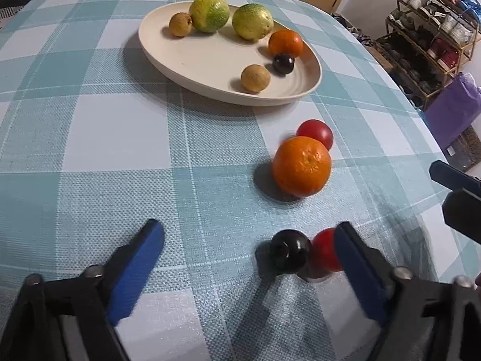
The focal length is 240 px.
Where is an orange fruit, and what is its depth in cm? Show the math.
Pixel: (301, 163)
Edges: (290, 194), (313, 138)
Span in the image = sqrt((313 - 290)^2 + (194 - 138)^2) = 61 px
True span: about 4.0 cm
Distance = focal length * true span / span in the image = 240 * 4.0 / 61 = 15.7 cm
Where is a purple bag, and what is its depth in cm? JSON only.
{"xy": [451, 102], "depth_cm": 103.3}
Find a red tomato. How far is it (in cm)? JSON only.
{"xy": [314, 129], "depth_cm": 18.0}
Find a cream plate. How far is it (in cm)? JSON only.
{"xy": [208, 64], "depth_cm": 22.2}
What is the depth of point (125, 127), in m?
0.155
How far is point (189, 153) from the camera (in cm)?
16.2
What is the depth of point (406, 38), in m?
1.273
